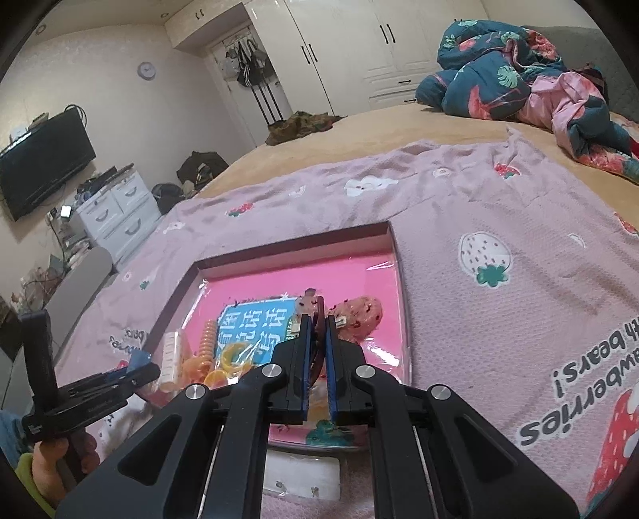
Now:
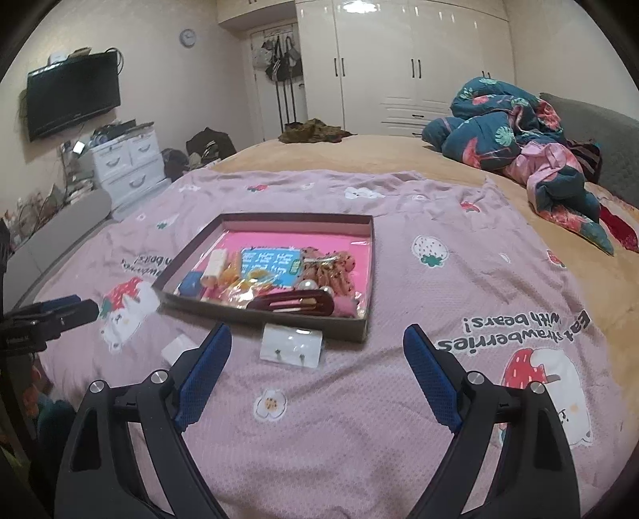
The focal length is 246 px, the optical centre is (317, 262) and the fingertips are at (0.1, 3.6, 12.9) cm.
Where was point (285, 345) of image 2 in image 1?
[289, 474]
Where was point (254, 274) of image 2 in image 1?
[228, 355]
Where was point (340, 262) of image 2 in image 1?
[354, 310]
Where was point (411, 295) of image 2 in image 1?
[473, 347]
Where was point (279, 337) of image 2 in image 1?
[280, 465]
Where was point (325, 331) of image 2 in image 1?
[342, 455]
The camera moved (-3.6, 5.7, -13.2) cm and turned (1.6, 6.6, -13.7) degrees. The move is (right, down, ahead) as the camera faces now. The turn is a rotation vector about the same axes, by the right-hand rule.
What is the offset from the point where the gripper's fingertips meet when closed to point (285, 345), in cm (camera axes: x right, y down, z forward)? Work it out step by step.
Match in image 1: (289, 474)
Lens distortion: too large to triangulate
Depth ≈ 24.6 cm
Right of the camera ≈ -3.3 cm
Down from the camera ≈ 8.7 cm
From the fingertips = (right, down, depth) − fingertips = (-3.3, 8.7, 24.6) − (0.1, 3.6, 12.9) = (-3.4, 5.1, 11.7) cm
Between the fingers? no
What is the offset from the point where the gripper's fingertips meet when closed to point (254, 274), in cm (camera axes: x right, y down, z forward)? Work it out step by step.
Match in image 1: (228, 355)
Lens distortion: large, but it mostly cancels out here
Corrected for the turn = (228, 355) rotated by (-1.6, -6.6, 13.7) degrees = (171, 339)
Parallax in x = 171 − 254 = -83 px
Pixels from centre = 171 − 317 = -146 px
Depth = (focal length × move right − pixels from centre × move ahead) ÷ parallax = (246 × (-3.6) − (-146) × (-13.2)) ÷ (-83) = (-885.6 − 1927.2) ÷ (-83) = -2812.8 ÷ (-83) = 33.9 cm
Right of the camera ≈ -9.0 cm
Down from the camera ≈ 1.7 cm
From the fingertips = (right, down, depth) − fingertips = (-9.0, 1.7, 33.9) − (0.1, 3.6, 12.9) = (-9.1, -1.9, 21.0) cm
Between the fingers? no
